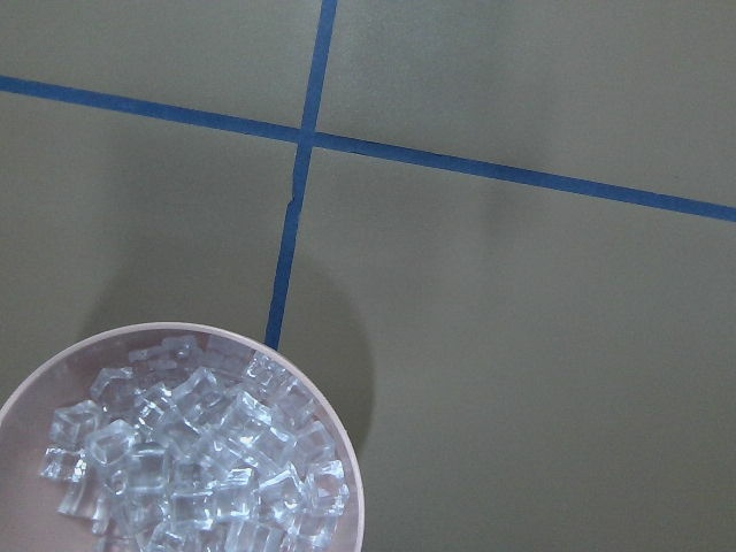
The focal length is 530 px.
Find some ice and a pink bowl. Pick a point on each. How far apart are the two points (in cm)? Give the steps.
Ice: pixel (77, 420), depth: about 31.4 cm
Pink bowl: pixel (31, 526), depth: about 30.3 cm
Gap across the image: about 6.1 cm
Depth gap = 31.4 - 30.3 = 1.1 cm
Total distance = sqrt(gap across the image^2 + depth gap^2) = sqrt(6.1^2 + 1.1^2) = 6.2 cm
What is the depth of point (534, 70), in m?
0.369
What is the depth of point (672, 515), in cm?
38.6
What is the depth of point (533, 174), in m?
0.371
